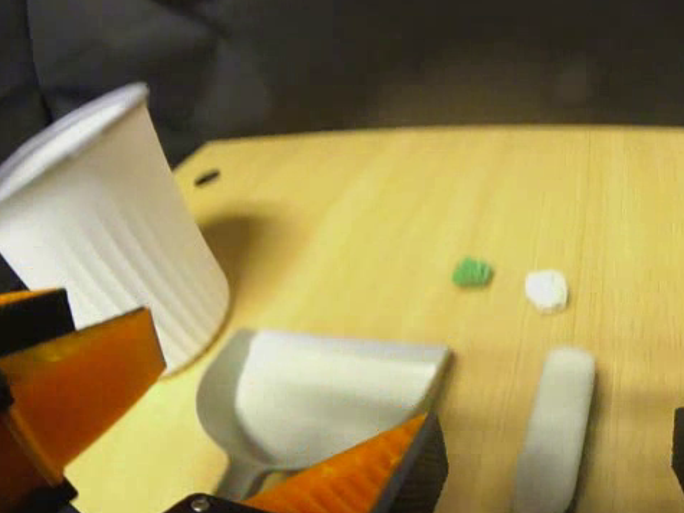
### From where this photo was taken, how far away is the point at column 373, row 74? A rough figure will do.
Around 51 cm.

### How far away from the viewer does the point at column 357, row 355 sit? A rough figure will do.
It's about 32 cm away.

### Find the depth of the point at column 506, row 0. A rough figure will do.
I'd estimate 37 cm.

